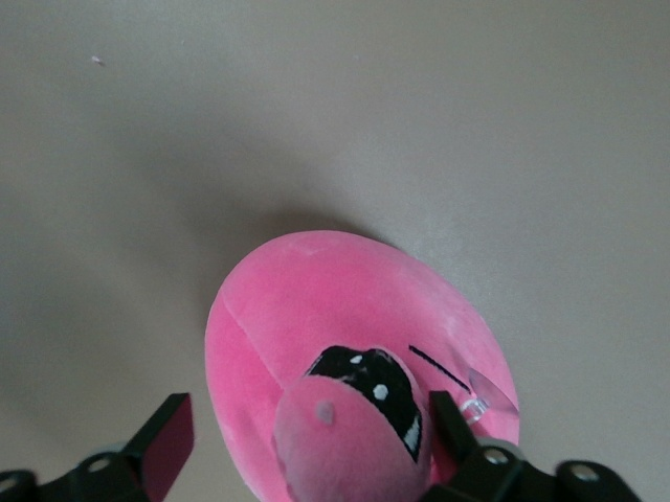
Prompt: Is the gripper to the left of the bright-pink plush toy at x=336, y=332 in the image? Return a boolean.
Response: True

